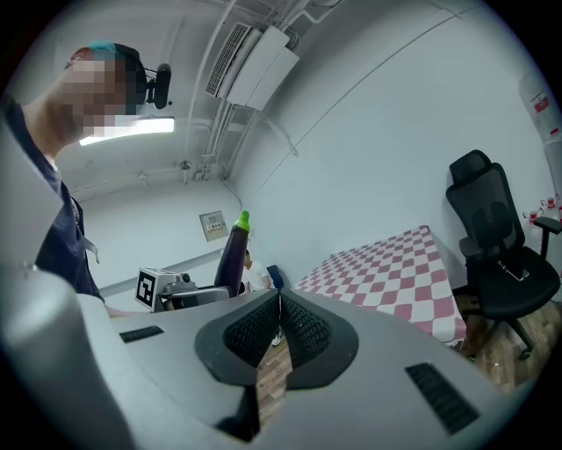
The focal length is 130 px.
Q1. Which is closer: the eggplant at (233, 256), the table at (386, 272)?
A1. Going with the eggplant.

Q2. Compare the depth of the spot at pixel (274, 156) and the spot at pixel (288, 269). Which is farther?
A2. the spot at pixel (288, 269)

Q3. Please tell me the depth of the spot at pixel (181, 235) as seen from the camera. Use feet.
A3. Roughly 6.7 feet from the viewpoint.

